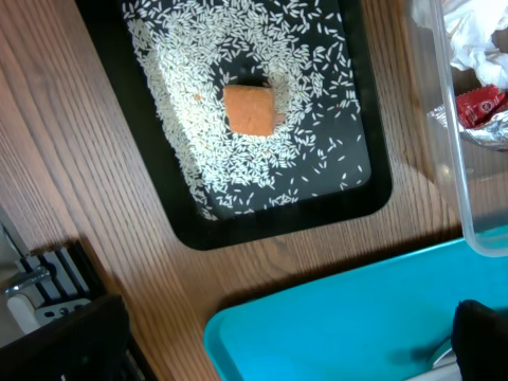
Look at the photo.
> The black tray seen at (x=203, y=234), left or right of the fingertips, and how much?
Left: 8.0 centimeters
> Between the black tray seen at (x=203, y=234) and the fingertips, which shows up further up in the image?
The black tray seen at (x=203, y=234)
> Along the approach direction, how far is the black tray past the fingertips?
19.5 centimeters
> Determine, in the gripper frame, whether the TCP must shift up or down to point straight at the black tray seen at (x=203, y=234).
Down
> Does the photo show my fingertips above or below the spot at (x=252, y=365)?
Above
